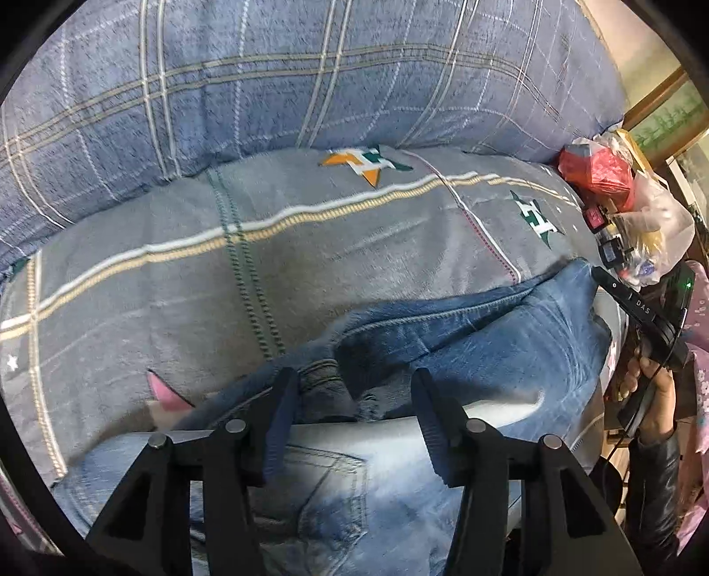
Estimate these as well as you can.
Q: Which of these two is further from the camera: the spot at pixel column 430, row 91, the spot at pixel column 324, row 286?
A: spot at pixel column 430, row 91
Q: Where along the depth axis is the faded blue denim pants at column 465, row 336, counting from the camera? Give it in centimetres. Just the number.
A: 19.5
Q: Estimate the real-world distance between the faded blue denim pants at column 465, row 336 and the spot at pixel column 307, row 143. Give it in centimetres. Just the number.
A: 25.1
